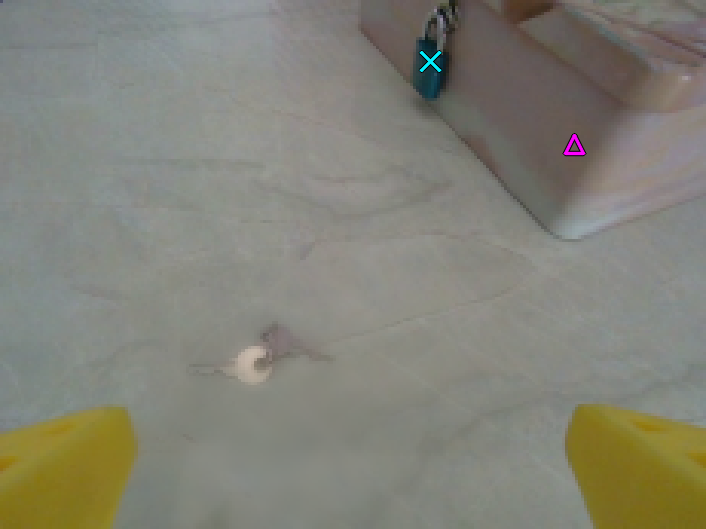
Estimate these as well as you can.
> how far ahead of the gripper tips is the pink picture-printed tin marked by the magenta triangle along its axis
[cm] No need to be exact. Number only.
11
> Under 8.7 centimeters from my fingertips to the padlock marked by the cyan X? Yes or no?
no
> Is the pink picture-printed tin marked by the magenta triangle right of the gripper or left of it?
right
